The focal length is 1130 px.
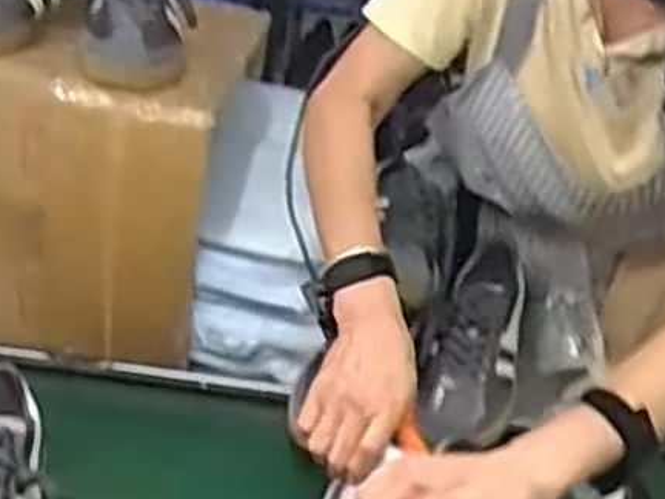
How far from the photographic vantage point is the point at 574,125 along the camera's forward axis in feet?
3.28

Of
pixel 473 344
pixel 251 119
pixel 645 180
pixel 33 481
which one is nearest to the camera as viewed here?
pixel 33 481

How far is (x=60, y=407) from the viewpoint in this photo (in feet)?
3.68

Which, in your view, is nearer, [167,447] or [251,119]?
[167,447]

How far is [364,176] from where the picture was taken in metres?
1.06

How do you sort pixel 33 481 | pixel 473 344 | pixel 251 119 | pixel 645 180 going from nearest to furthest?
pixel 33 481
pixel 645 180
pixel 473 344
pixel 251 119

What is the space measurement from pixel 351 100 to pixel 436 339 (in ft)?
0.83

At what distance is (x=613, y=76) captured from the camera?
951 millimetres

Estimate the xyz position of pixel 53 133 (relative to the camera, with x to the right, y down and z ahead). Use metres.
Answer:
(-0.232, -0.096, 0.943)

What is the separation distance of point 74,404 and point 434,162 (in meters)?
0.44

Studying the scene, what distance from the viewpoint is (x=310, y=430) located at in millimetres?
881

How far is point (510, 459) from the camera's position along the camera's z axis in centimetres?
81.0

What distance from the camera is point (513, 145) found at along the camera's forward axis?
1035 mm

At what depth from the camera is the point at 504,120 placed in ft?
3.31

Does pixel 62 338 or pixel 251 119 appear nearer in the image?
pixel 62 338

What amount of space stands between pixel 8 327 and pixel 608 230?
590 mm

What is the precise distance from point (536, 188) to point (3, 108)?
491 mm

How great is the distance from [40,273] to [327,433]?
0.33 m

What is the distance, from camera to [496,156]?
105.6 cm

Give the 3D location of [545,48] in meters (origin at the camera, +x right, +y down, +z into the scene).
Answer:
(0.178, -0.168, 0.953)

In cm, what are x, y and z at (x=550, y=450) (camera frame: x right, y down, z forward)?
(15.5, 14.3, 80.7)

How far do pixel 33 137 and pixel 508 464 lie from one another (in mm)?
469

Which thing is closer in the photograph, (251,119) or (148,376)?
(148,376)
